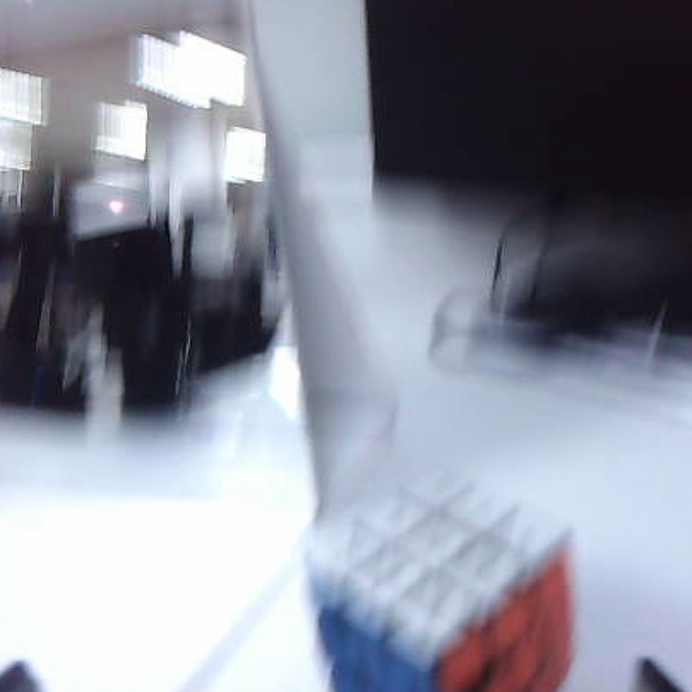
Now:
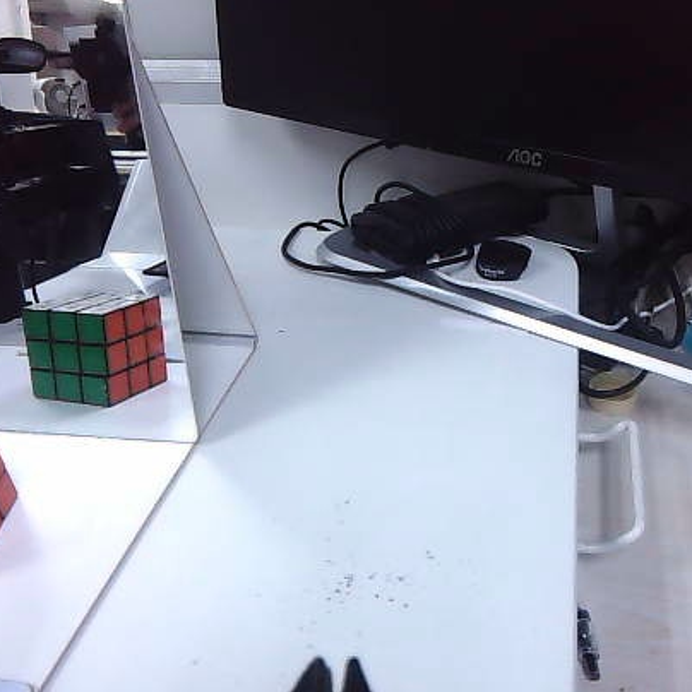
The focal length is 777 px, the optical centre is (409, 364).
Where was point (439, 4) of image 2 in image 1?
[612, 26]
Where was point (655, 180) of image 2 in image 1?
out of view
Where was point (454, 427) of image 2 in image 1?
[642, 514]
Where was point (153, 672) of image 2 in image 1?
out of view
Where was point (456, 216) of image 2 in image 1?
[633, 275]
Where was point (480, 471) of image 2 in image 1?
[683, 573]
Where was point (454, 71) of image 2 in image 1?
[631, 101]
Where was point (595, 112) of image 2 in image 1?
out of view
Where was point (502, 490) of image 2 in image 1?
out of view
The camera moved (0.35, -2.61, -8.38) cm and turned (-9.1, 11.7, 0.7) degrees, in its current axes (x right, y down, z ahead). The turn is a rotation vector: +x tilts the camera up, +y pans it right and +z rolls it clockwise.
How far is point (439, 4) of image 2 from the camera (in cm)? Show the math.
Match in image 1: (612, 26)
Lens distortion: small
Corrected for the turn = (612, 26) rotated by (9.1, -11.7, -0.7) degrees = (454, -121)
Parallax in y = -121 - 4 = -125 px
Pixels from centre = -121 - 364 = -485 px
Depth = (focal length · move down - pixels from centre · move ahead) / parallax = (777 · (-2.61) - (-485) · (-8.38)) / (-125) = (-2027.97 - 4064.3) / (-125) = -6092.27 / (-125) = 48.7 cm
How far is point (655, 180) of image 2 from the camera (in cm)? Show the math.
Match in image 1: out of view, so can't triangulate
Depth ≈ 46.5 cm
